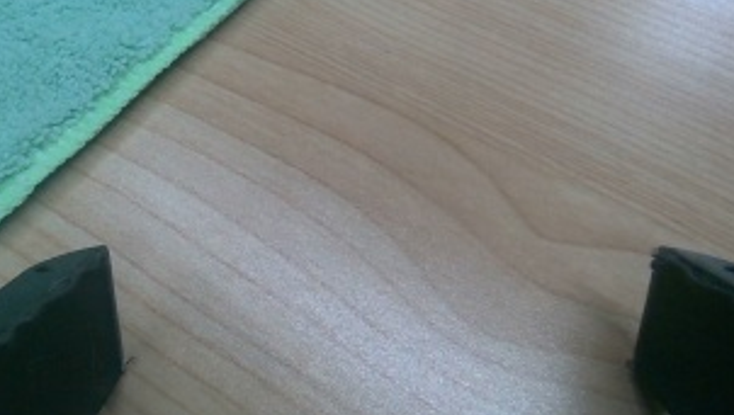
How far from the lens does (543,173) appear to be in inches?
4.62

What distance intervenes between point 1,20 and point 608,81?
152mm

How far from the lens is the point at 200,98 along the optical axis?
122mm

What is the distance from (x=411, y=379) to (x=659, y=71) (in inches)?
3.85

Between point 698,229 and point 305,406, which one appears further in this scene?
point 698,229

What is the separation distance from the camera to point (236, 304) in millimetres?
98

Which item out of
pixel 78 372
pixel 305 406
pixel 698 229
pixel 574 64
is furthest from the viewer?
pixel 574 64

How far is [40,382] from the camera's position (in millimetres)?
60

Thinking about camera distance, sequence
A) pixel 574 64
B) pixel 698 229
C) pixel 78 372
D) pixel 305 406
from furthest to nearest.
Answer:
pixel 574 64, pixel 698 229, pixel 305 406, pixel 78 372

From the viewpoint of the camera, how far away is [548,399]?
94mm

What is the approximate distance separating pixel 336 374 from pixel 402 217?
0.035 meters

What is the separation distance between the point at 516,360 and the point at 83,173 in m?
0.096

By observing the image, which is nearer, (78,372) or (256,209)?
(78,372)

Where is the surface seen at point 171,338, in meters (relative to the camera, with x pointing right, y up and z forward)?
(-0.036, -0.024, 0.094)

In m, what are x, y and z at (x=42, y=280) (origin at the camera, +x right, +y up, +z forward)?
(-0.044, -0.010, 0.068)

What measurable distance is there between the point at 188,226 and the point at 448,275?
0.053 metres

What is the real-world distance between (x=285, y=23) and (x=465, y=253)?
0.075 meters

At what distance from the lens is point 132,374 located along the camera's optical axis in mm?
90

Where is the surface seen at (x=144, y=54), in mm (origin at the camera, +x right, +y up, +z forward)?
(-54, 37, 125)

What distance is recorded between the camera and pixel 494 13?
141mm

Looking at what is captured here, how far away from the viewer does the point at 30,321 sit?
5.9 cm

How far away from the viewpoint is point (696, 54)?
5.41 inches
